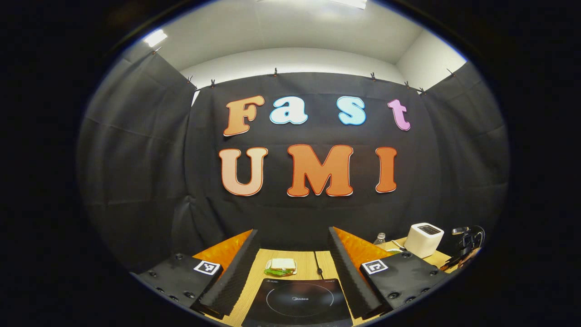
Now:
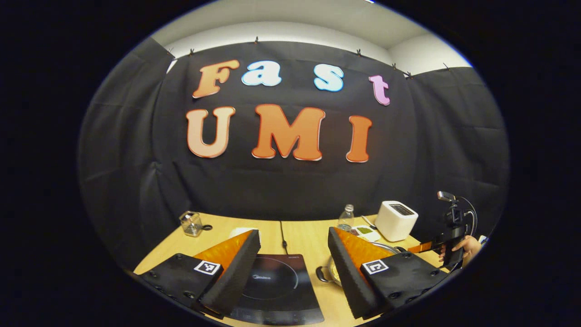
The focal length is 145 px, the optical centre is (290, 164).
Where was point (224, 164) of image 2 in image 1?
[259, 202]
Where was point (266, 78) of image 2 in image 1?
[293, 116]
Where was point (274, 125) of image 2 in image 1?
[306, 165]
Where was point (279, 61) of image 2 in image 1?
[302, 97]
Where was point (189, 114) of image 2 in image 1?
[221, 153]
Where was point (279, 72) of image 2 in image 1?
[305, 108]
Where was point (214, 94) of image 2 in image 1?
[245, 133]
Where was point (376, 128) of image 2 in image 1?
[401, 155]
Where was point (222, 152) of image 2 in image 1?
[258, 191]
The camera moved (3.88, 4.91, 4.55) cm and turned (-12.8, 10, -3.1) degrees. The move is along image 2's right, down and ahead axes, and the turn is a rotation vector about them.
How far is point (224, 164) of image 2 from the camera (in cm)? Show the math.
Match in image 1: (259, 202)
Lens distortion: too large to triangulate
Depth by eye ≈ 70.4 cm
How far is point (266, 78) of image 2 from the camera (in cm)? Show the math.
Match in image 1: (293, 116)
Lens distortion: too large to triangulate
Depth by eye ≈ 64.4 cm
